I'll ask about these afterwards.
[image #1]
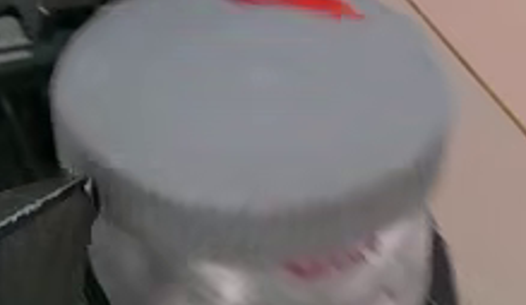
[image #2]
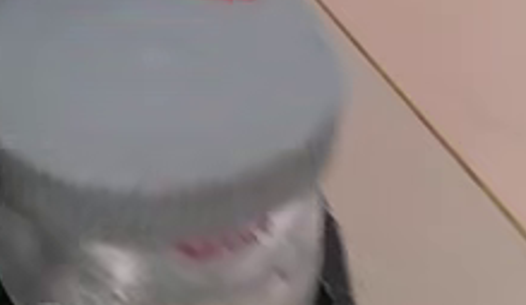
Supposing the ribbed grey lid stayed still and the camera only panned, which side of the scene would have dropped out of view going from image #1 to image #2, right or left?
left

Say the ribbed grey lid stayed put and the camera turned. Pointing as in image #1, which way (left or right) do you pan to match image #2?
right

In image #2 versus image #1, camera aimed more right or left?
right

